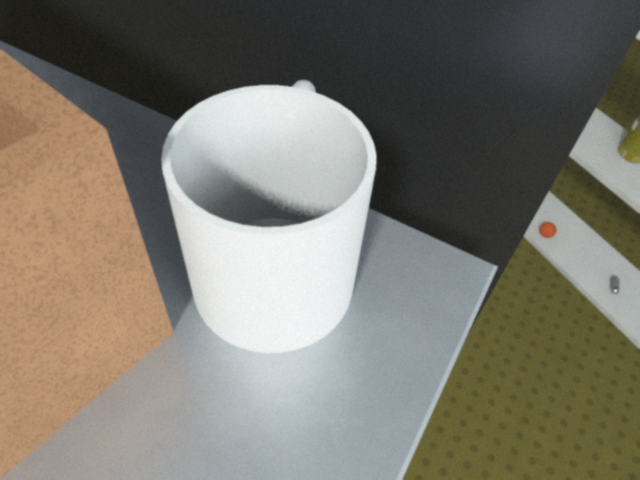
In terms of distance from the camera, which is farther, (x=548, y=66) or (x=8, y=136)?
(x=548, y=66)

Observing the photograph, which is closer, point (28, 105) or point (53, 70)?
point (28, 105)

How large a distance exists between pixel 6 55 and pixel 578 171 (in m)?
1.72

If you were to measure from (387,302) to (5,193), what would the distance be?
17.3cm

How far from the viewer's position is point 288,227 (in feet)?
0.59

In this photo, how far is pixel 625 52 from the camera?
26.5 centimetres

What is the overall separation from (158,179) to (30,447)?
0.490ft

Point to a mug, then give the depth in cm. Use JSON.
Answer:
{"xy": [270, 183], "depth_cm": 26.6}

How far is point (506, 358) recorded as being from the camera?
1252mm

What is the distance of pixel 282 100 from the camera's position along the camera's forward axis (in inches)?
8.94

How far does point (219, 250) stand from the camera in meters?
0.19

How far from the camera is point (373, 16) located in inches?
12.62

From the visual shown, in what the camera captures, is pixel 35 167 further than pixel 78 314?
No

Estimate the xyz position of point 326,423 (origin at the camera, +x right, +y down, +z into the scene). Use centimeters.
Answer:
(0.3, 7.6, 22.7)

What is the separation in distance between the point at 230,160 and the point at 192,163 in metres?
0.02

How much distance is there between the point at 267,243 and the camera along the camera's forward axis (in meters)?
0.18

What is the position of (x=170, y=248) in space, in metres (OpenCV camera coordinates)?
(-0.076, 0.004, 0.277)

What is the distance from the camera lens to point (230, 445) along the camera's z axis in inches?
8.65
